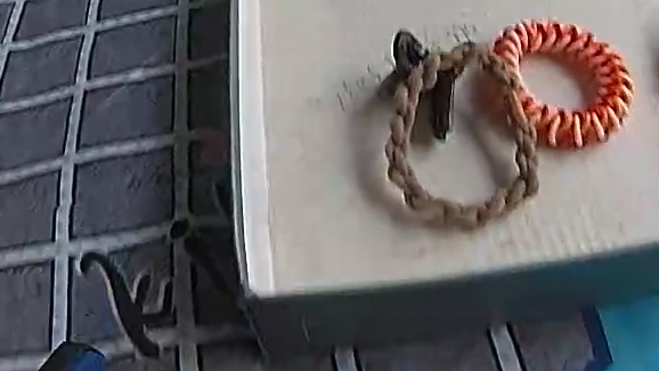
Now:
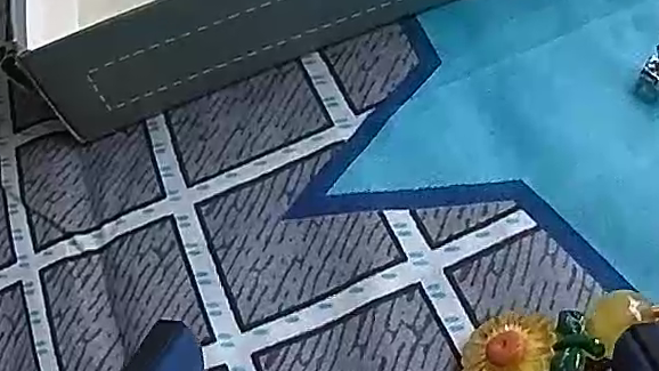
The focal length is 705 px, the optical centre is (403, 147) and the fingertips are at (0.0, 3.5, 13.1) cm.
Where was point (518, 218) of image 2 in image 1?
out of view
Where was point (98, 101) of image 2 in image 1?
[303, 338]
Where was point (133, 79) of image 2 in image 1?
[338, 327]
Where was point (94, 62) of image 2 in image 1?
[310, 313]
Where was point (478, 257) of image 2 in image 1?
out of view
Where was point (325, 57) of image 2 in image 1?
[511, 332]
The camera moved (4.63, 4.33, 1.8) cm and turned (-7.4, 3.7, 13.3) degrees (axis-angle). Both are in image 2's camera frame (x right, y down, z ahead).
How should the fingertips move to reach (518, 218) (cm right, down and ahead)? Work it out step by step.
Same point in image 1: out of view, so can't triangulate
Depth ≈ 14.9 cm
Right of the camera = (x − centre x) × depth ÷ focal length = (518 − 403) × 14.9 ÷ 705 = 2.4 cm
Down from the camera = (y − centre y) × depth ÷ focal length = (218 − 147) × 14.9 ÷ 705 = 1.5 cm
Offset = (right, down, depth) − fingertips = (2.4, 1.5, 14.9) − (0.0, 3.5, 13.1) = (2.4, -2.0, 1.8) cm
Between the fingers? no
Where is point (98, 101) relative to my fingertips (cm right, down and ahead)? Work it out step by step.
Same point in image 1: (303, 338)
Lens distortion: too large to triangulate
Depth ≈ 16.1 cm
Right of the camera ≈ -7.5 cm
Down from the camera ≈ -1.1 cm
Offset = (right, down, depth) − fingertips = (-7.5, -1.1, 16.1) − (0.0, 3.5, 13.1) = (-7.5, -4.6, 3.0) cm
Between the fingers? no
